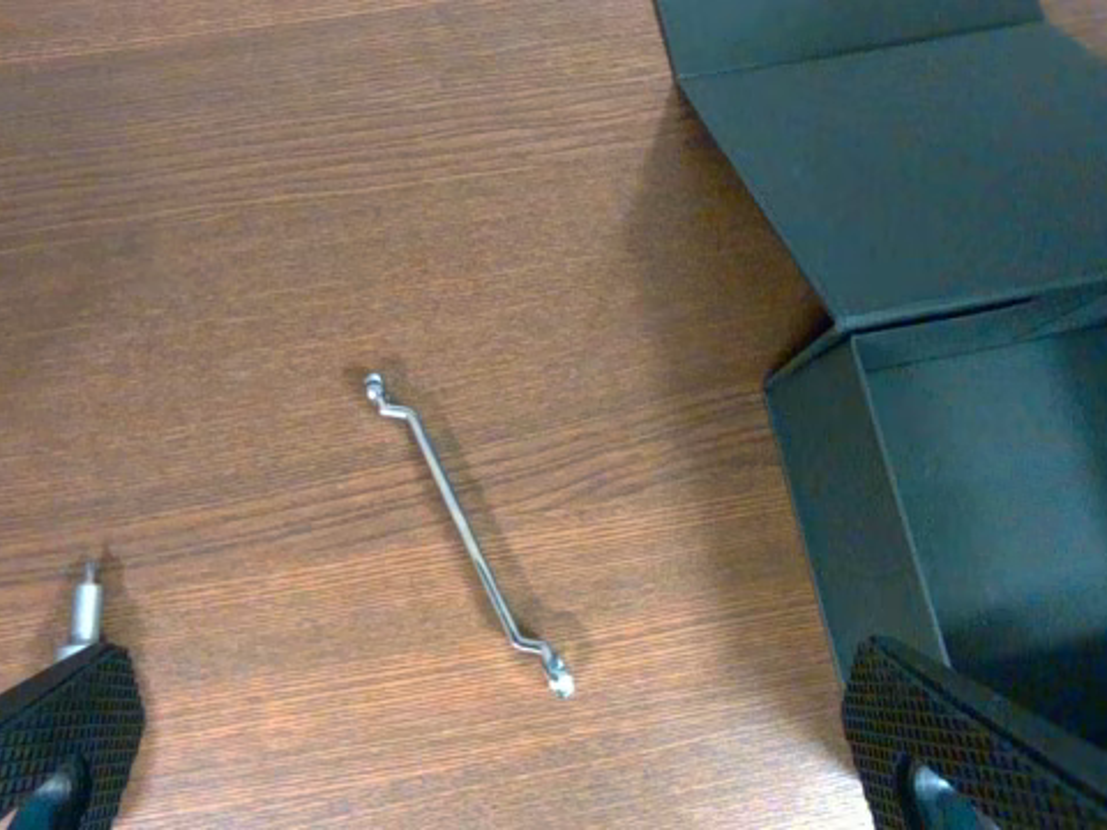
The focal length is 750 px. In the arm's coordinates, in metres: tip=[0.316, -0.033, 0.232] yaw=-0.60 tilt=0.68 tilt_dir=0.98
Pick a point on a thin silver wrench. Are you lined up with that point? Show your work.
Thin silver wrench: pixel (533, 646)
Where the gripper would land if it went straight down: (497, 617)
Error right in the picture ≈ 0.015 m
Error up in the picture ≈ -0.011 m
Picture right, in the arm's axes = (cos(yaw), sin(yaw)) = (cos(-0.60), sin(-0.60)) = (0.825, -0.565)
Picture up, in the arm's axes = (-sin(yaw), cos(yaw)) = (0.565, 0.825)
Move = error right × picture right + error up × picture up = 0.015 × (0.825, -0.565) + (-0.011) × (0.565, 0.825) = (0.006, -0.018) m
Target = tip + move = (0.316, -0.033) + (0.006, -0.018) = (0.322, -0.051) m
Distance to move = √(0.006² + (-0.018)²) = 0.019 m
Lined up (within 0.02 m)? 0.019 < 0.02, so yes
